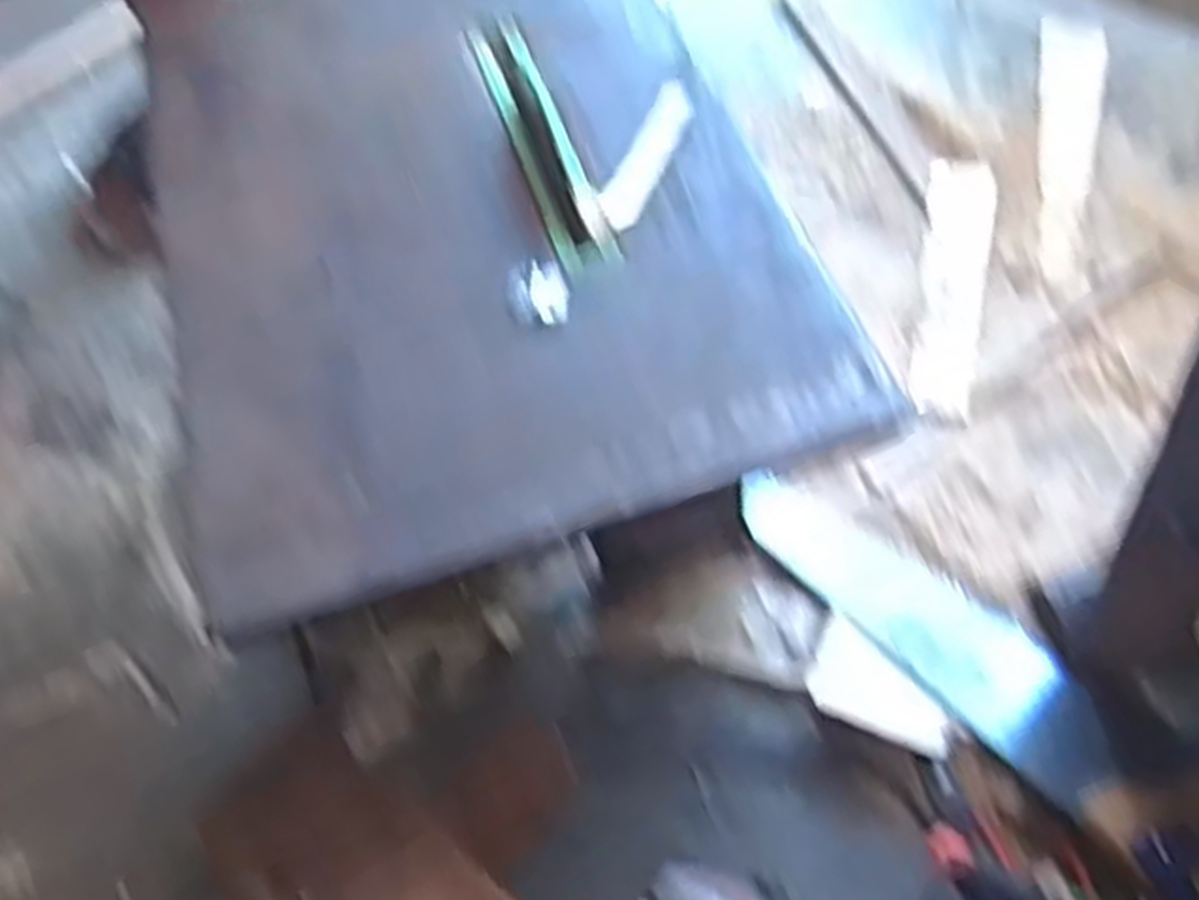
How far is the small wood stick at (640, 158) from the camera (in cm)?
69.5
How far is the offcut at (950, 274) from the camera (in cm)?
94.1
